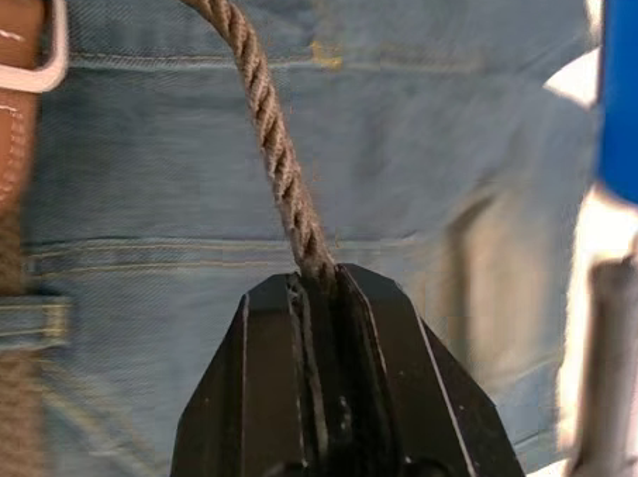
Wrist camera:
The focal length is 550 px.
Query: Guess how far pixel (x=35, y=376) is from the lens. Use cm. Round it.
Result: 14 cm
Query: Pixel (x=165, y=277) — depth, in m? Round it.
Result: 0.19 m
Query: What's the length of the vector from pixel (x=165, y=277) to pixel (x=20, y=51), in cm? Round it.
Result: 9 cm
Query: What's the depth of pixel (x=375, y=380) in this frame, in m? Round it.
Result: 0.06 m
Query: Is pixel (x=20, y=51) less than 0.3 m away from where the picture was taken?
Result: Yes
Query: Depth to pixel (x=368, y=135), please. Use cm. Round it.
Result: 25 cm
